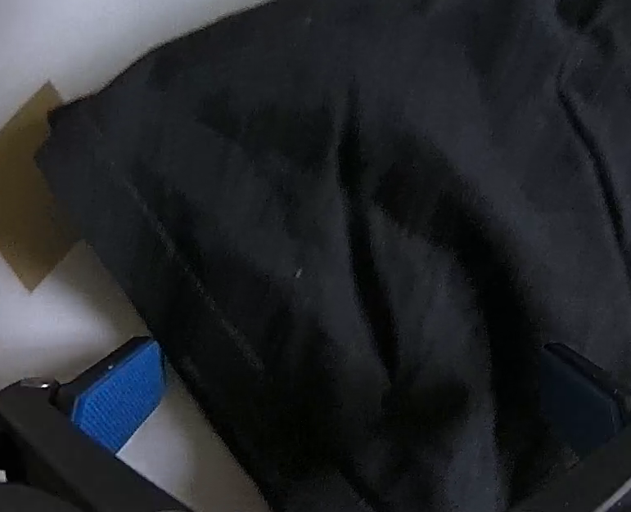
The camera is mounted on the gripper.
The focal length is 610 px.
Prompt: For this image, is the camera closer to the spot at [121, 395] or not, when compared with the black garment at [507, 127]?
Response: Yep.

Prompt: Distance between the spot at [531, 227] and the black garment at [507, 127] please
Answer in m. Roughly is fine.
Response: Around 0.03 m.

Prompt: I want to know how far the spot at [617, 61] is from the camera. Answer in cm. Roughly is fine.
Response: Around 17 cm.

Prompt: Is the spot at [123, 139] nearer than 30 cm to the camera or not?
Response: Yep.

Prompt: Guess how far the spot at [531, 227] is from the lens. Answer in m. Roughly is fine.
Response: Around 0.16 m.

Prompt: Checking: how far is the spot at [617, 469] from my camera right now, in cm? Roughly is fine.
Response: Around 7 cm.

